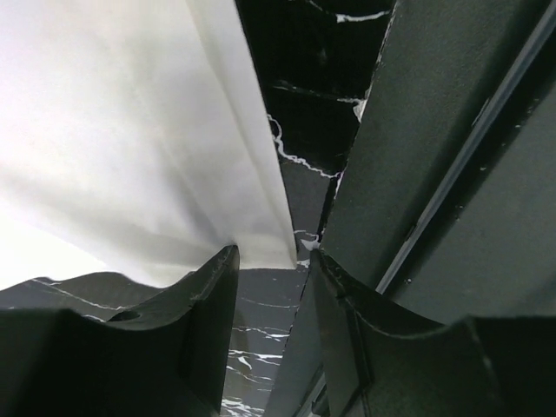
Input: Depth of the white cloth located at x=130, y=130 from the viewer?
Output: approximately 0.108 meters
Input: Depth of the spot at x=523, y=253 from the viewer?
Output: approximately 0.126 meters
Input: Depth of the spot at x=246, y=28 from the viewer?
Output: approximately 0.088 meters
